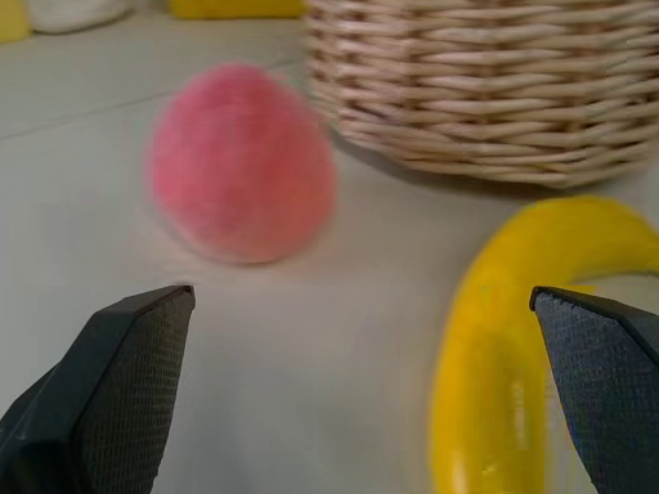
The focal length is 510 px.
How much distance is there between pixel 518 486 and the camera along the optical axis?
0.368 feet

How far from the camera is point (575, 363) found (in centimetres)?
8.8

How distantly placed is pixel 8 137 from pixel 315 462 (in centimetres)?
24.9

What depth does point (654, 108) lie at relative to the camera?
0.674 feet

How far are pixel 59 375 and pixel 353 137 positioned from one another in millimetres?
191

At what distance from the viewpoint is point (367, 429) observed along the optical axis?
0.139 m

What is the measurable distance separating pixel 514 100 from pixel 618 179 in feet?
0.236

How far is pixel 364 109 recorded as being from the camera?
229 mm

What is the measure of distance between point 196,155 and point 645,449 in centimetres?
14.5

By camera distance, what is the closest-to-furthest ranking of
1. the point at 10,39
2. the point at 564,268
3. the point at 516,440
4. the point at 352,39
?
the point at 516,440 → the point at 564,268 → the point at 352,39 → the point at 10,39

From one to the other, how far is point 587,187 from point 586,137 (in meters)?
0.029

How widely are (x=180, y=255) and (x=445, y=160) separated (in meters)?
0.116

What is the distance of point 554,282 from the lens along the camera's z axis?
158mm

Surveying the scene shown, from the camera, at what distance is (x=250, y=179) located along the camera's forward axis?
170mm

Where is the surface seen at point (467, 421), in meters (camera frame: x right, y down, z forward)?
(0.033, 0.042, 0.120)

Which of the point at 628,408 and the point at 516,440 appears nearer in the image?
the point at 628,408

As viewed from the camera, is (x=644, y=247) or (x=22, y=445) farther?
(x=644, y=247)

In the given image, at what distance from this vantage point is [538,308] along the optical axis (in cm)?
10.4

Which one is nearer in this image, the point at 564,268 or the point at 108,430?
the point at 108,430

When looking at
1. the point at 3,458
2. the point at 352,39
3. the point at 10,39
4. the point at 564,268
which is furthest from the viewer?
the point at 10,39

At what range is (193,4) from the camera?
39.3 cm

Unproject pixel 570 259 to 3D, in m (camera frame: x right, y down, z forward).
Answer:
(0.078, 0.004, 0.165)

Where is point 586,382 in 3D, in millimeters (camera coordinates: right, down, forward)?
(43, 23, 85)
